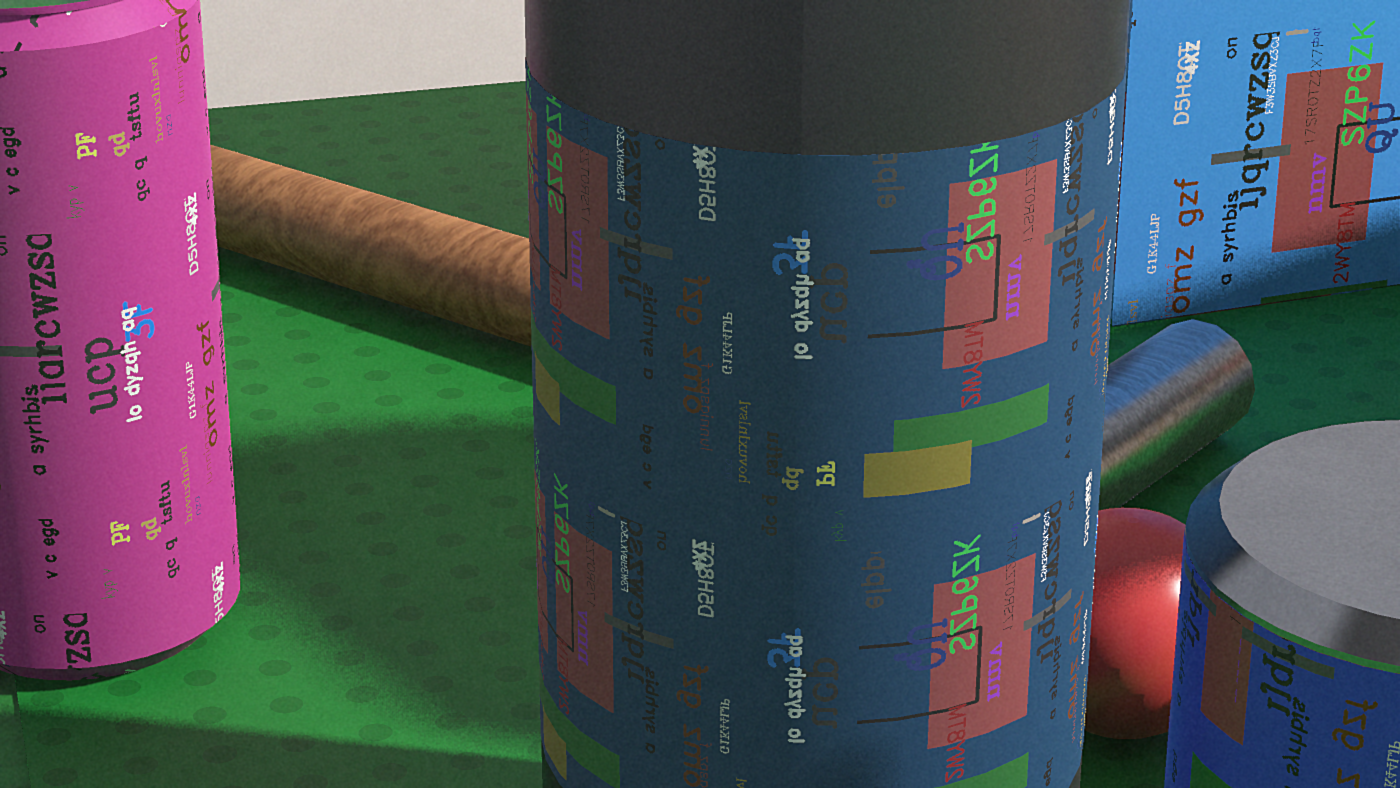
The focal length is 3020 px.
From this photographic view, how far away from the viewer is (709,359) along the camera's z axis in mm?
421

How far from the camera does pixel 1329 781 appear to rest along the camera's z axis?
14.36 inches

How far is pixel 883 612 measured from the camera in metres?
0.43

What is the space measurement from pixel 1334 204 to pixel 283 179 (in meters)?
0.26

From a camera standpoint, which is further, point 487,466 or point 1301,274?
point 1301,274

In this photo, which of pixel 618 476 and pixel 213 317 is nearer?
pixel 618 476

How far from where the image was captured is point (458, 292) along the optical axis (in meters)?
0.72

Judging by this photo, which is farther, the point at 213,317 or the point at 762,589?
the point at 213,317

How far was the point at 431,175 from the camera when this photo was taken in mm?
837

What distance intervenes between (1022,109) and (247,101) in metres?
0.72

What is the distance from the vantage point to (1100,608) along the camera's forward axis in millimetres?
542

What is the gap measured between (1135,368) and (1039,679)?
0.689 feet

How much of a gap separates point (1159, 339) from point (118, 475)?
0.24m

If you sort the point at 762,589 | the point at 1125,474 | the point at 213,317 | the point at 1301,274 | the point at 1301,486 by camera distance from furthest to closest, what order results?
the point at 1301,274, the point at 1125,474, the point at 213,317, the point at 762,589, the point at 1301,486

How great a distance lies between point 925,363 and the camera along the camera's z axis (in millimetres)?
419

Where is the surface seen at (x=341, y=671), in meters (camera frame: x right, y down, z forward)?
(-0.070, 0.054, 0.588)

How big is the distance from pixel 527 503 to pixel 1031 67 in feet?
0.88

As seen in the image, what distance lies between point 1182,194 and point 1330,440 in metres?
0.34

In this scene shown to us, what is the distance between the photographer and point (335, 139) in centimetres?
86.3

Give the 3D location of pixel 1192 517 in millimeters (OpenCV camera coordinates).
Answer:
(63, 16, 387)

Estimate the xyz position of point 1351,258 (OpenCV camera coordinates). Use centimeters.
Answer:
(16.3, -3.4, 75.7)

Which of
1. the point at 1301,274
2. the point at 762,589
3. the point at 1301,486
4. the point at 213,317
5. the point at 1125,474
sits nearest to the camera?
the point at 1301,486

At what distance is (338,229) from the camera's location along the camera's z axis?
746 mm
